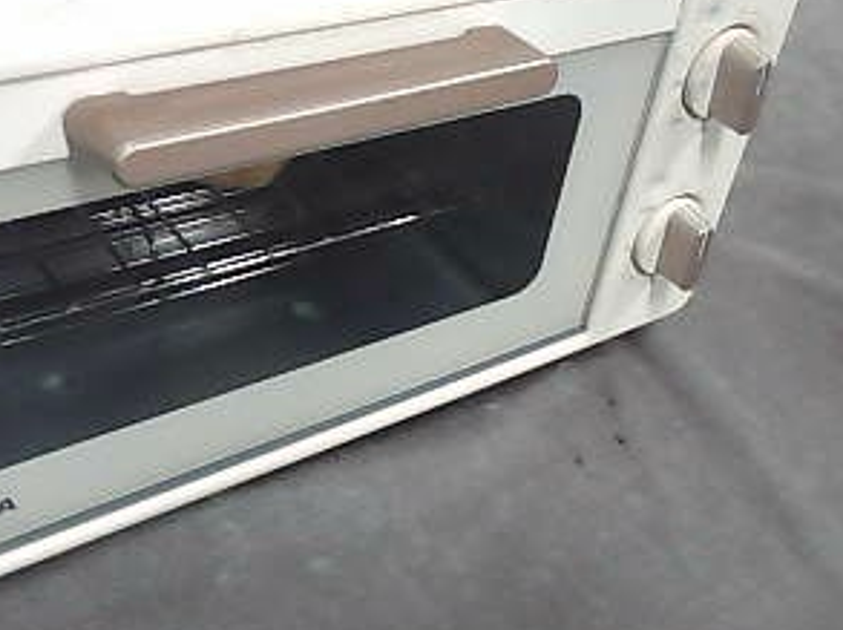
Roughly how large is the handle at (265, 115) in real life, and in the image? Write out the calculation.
Real size ≈ 13.5 cm
Edges: (73, 149), (552, 65)
Apparent size = √((552 - 73)² + (149 - 65)²) = 486 px
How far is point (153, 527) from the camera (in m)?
0.467
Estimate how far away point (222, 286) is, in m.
0.395
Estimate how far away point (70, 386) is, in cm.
38.0
